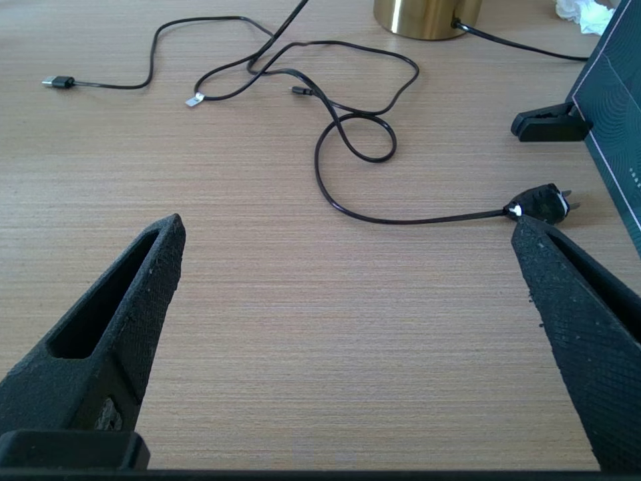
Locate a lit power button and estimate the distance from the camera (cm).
I can't tell, because I don't see any lit power button.

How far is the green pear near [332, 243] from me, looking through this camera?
I can't see the green pear here.

